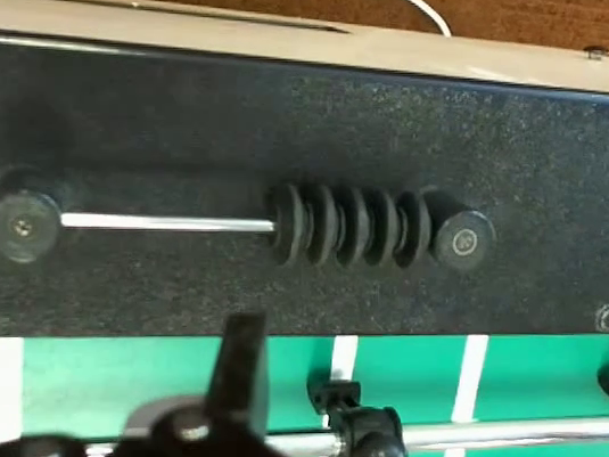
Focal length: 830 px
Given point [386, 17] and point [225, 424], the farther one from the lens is point [386, 17].
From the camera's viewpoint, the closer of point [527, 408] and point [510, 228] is point [510, 228].
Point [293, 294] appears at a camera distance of 350 mm.
